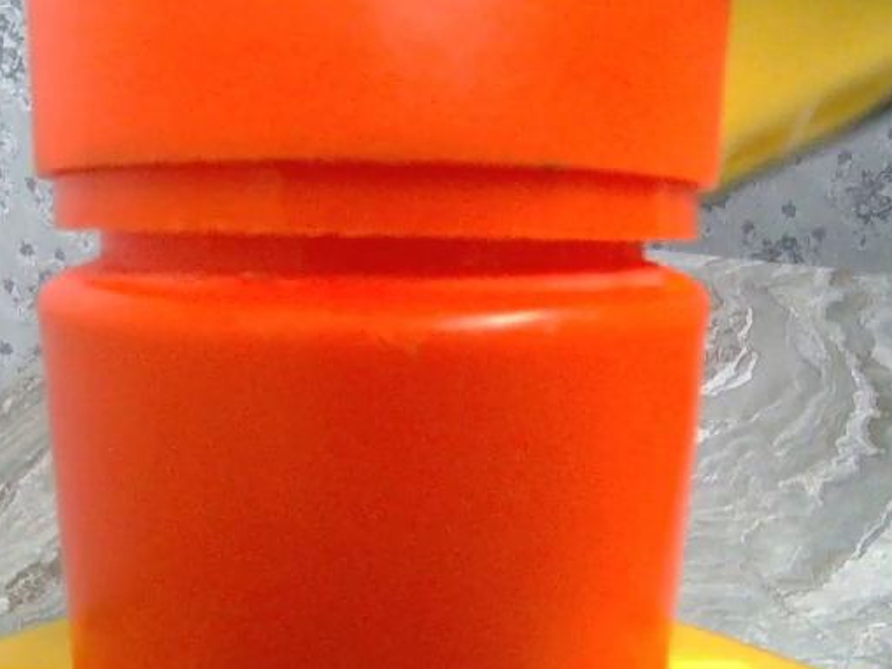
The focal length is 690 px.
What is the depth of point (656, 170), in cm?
4.6
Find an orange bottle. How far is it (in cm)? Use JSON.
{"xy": [374, 484], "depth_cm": 4.4}
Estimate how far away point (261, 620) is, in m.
0.047
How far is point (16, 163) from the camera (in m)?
0.568
